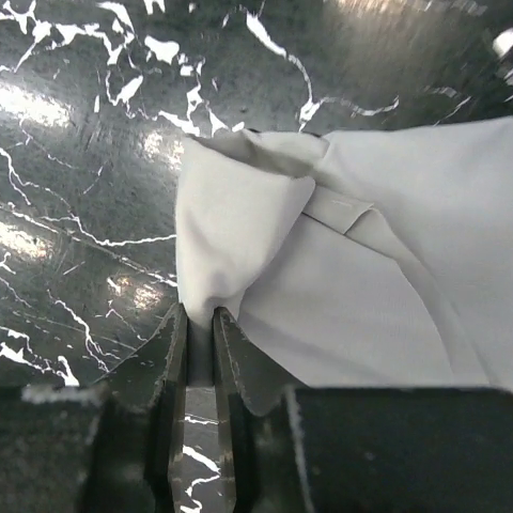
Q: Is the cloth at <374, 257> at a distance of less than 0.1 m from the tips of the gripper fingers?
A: yep
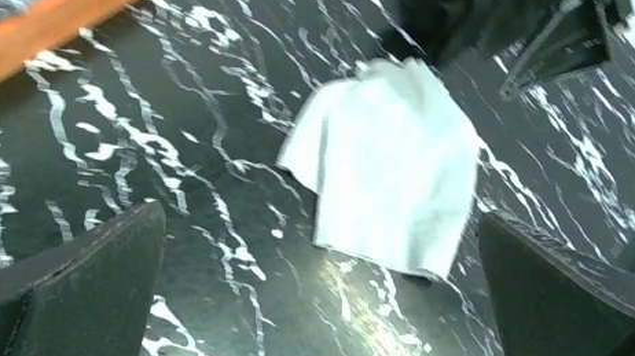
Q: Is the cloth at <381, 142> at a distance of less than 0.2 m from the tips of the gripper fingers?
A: nope
